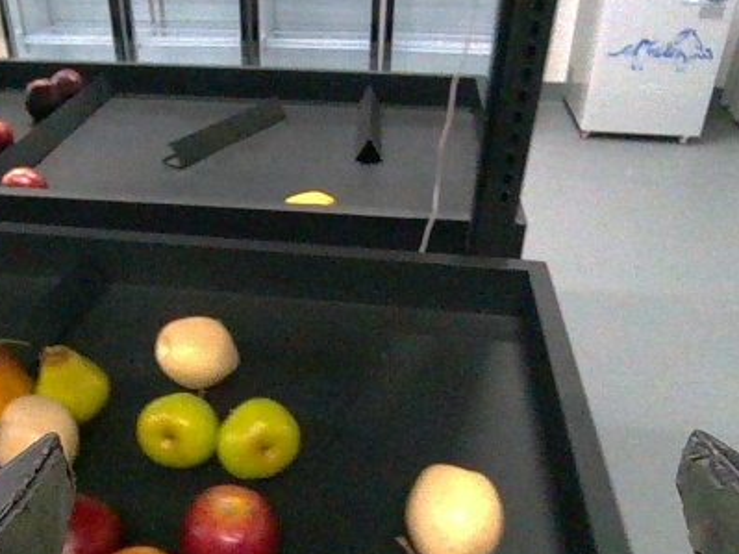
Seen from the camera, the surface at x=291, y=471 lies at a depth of 67.1 cm.
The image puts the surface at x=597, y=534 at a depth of 56.4 cm.
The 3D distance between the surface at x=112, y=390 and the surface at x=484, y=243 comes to 47.6 cm.
